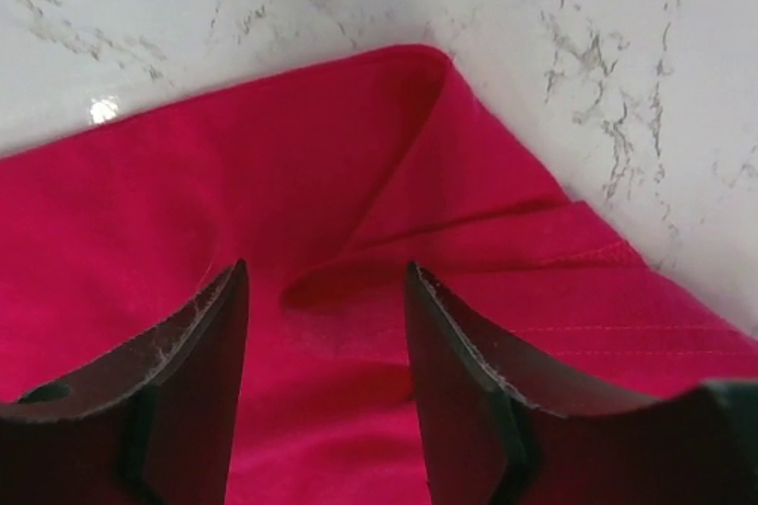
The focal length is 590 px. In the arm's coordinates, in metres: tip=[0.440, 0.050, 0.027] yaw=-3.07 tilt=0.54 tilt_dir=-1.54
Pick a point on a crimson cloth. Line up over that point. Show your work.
Crimson cloth: pixel (5, 272)
Spot straight below the gripper: (323, 265)
Gap right in the image ≈ -0.085 m
Gap up in the image ≈ 0.000 m
Image right, in the arm's axes = (cos(yaw), sin(yaw)) = (cos(-3.07), sin(-3.07)) = (-0.997, -0.072)
Image up, in the arm's axes = (-sin(yaw), cos(yaw)) = (0.072, -0.997)
Move = gap right × image right + gap up × image up = -0.085 × (-0.997, -0.072) + 0.000 × (0.072, -0.997) = (0.085, 0.006) m
Target = tip + move = (0.440, 0.050) + (0.085, 0.006) = (0.525, 0.056) m
Length of the move = √(0.085² + 0.006²) = 0.085 m
Lined up before moving (within 0.02 m)? 0.085 ≥ 0.02, so no
